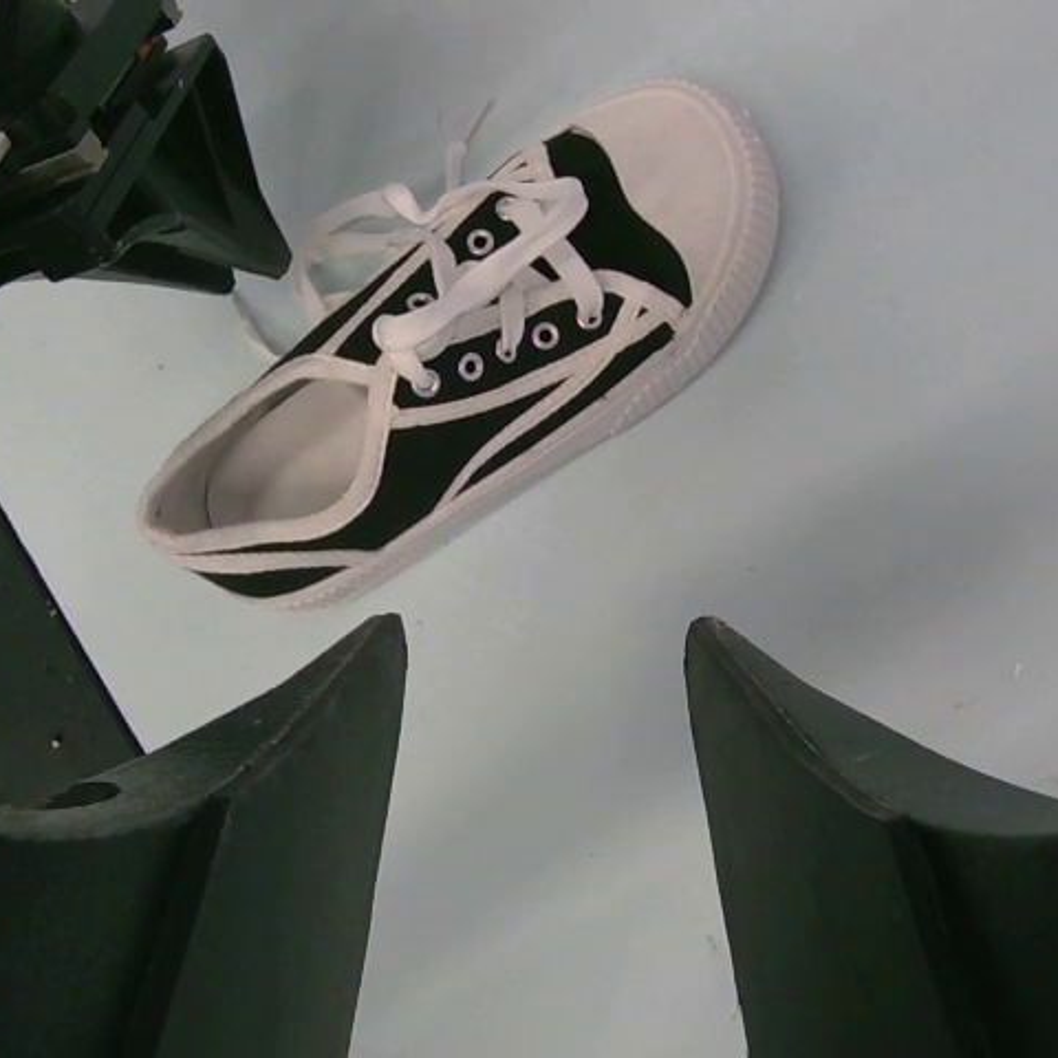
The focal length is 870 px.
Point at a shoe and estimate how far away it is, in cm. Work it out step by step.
Position in the image: (567, 287)
Edges: (144, 528), (761, 143)
Span in pixels = √((761 − 144)² + (528 − 143)²) = 727 px
True span ≈ 23.3 cm
Depth = focal length × true span / span in pixels = 870 × 23.3 / 727 = 27.9 cm
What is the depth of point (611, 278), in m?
0.280
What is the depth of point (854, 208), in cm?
30.8
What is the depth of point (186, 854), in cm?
6.1
